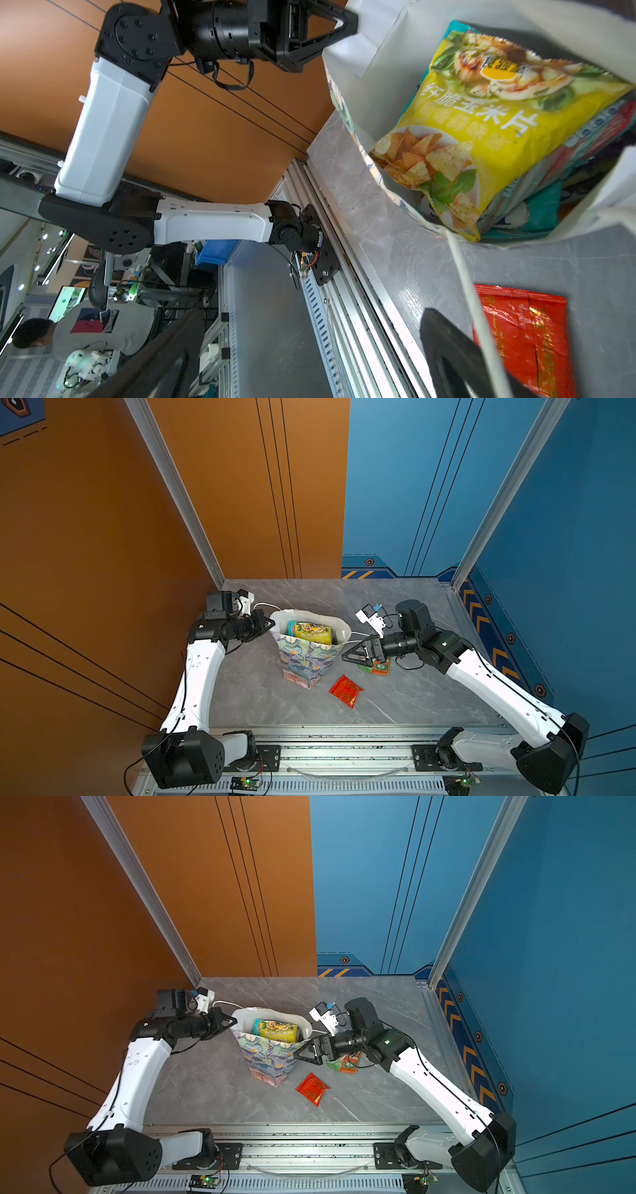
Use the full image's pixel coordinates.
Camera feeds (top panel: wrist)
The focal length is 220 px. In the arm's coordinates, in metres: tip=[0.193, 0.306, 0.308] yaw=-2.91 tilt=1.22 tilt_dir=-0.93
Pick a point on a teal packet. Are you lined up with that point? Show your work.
Teal packet: at (537, 206)
Where the gripper would land if lowered vertically: (492, 334)
Gap right in the image ≈ 0.090 m
Gap up in the image ≈ 0.086 m
Image right, in the arm's axes = (cos(yaw), sin(yaw)) = (cos(-2.91), sin(-2.91)) = (-0.973, -0.230)
Image up, in the arm's axes = (-sin(yaw), cos(yaw)) = (0.230, -0.973)
Move = gap right × image right + gap up × image up = 0.090 × (-0.973, -0.230) + 0.086 × (0.230, -0.973) = (-0.068, -0.104) m
Goal = tip + move = (0.193, 0.306) + (-0.068, -0.104) = (0.125, 0.202) m
Length of the move = √((-0.068)² + (-0.104)²) = 0.124 m
Lined up (within 0.02 m)? 0.124 ≥ 0.02, so no
